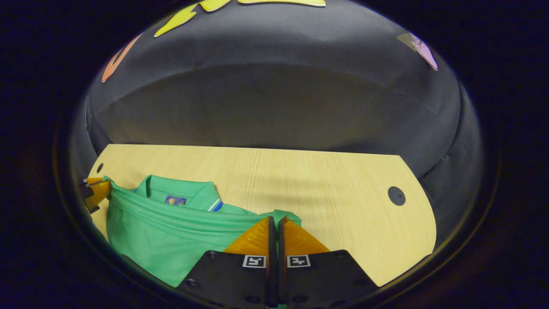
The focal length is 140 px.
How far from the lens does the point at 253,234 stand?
0.329 ft

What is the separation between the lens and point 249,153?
0.267 m

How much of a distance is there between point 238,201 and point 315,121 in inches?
7.94

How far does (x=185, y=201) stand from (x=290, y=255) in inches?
6.72

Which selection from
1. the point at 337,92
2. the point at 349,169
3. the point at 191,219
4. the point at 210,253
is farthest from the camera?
the point at 349,169

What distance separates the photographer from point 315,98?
20.0cm

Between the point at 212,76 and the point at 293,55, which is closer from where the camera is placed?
the point at 293,55

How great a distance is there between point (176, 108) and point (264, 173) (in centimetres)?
22.9

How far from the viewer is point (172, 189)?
0.574ft

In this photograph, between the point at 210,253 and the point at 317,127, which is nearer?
the point at 210,253

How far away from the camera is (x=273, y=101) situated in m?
0.208

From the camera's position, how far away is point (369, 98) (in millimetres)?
184

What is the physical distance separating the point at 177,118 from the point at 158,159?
11.9 centimetres

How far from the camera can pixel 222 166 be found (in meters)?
0.234

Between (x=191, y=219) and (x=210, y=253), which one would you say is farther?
(x=191, y=219)

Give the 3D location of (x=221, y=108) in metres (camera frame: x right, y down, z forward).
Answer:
(-0.096, -0.099, 0.215)

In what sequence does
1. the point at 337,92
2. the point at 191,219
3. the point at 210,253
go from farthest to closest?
the point at 337,92 → the point at 191,219 → the point at 210,253

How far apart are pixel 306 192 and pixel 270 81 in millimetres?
201

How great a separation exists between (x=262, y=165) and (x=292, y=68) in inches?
7.49

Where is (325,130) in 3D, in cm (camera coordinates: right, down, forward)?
(9.8, -6.1, 25.4)

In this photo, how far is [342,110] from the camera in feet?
0.704

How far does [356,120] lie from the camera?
0.229 metres

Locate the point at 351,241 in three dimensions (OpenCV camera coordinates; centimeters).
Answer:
(10.3, 12.8, 13.0)
